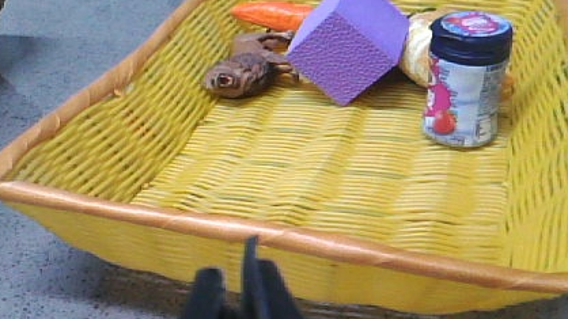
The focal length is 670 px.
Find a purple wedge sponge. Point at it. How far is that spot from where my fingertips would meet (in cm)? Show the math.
Where the fingertips would meet: at (242, 317), depth: about 11.7 cm
Purple wedge sponge: at (348, 41), depth: about 46.6 cm
Forward = object depth - fingertip depth = 46.6 - 11.7 = 34.9 cm
Right of the fingertips: about 8.3 cm
Down from the fingertips: about -9.6 cm
Total distance = sqrt(forward^2 + right^2 + down^2) = sqrt(34.9^2 + 8.3^2 + (-9.6)^2) = 37.1 cm
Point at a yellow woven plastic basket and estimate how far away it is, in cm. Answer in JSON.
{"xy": [152, 173], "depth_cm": 43.8}
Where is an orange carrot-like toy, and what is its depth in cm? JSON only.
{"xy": [276, 14], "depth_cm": 56.2}
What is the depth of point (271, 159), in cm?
45.1
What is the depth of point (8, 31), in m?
0.72
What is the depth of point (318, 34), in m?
0.47
